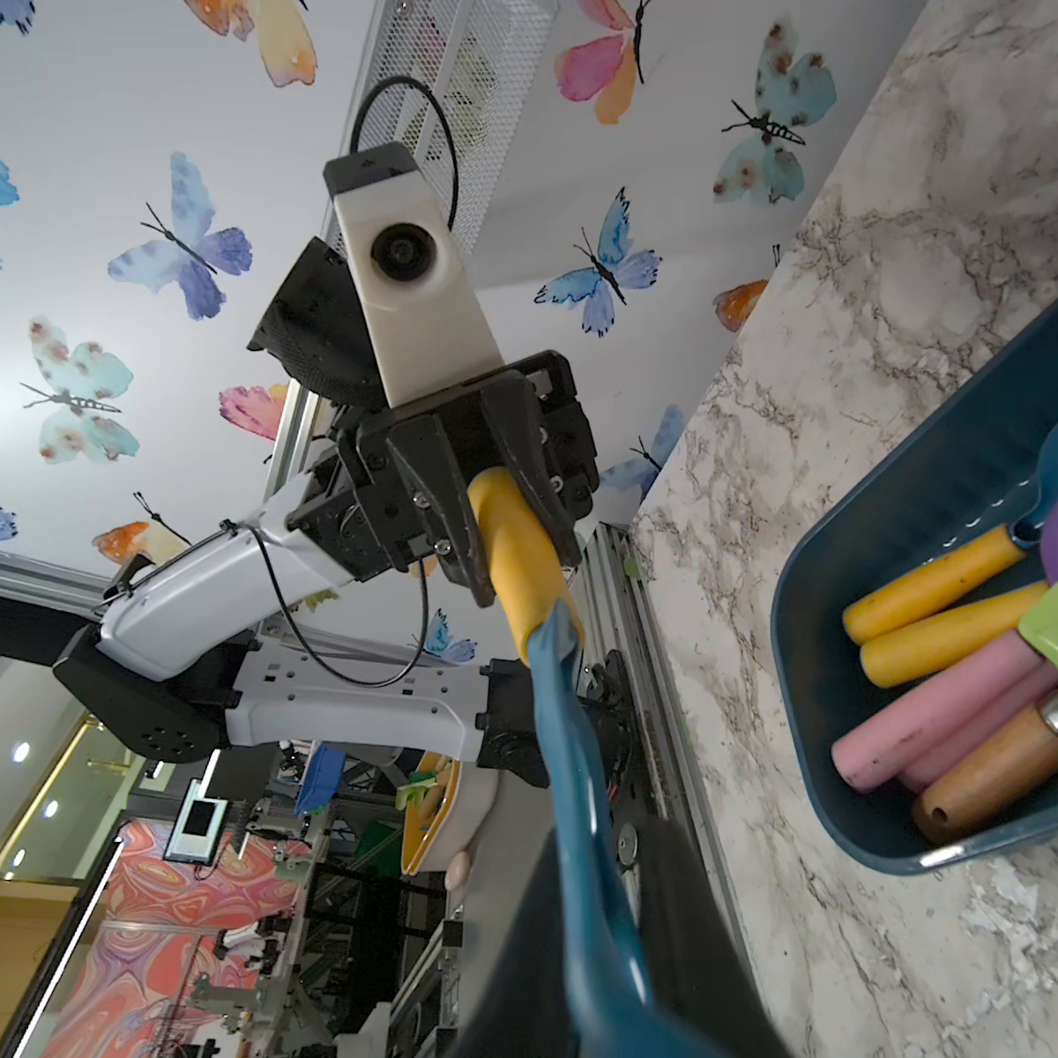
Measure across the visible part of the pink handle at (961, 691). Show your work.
Physical span ≈ 9.8 cm
Edges: (841, 775), (1028, 645)
Span in the image = √((1028 − 841)² + (775 − 645)²) = 228 px
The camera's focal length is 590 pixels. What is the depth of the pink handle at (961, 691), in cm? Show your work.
Depth = focal length × physical span ÷ span in the image = 590 × 9.8 ÷ 228 = 25.4 cm
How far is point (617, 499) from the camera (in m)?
0.793
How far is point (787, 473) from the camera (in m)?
0.477
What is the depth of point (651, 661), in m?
0.588
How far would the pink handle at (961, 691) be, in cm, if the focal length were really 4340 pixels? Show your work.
Depth = focal length × physical span ÷ span in the image = 4340 × 9.8 ÷ 228 = 186.5 cm
